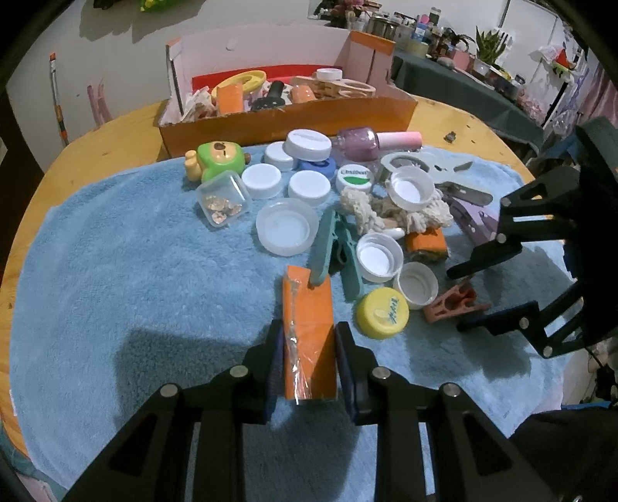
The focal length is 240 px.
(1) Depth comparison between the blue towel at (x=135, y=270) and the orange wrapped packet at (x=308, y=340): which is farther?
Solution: The blue towel
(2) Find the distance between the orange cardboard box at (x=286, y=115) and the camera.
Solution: 17.9 centimetres
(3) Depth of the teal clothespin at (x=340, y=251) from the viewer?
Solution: 14.3 centimetres
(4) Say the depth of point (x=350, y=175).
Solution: 17.6 centimetres
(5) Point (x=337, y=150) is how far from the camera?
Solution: 18.6 centimetres
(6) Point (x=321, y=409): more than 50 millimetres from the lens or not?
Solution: Yes
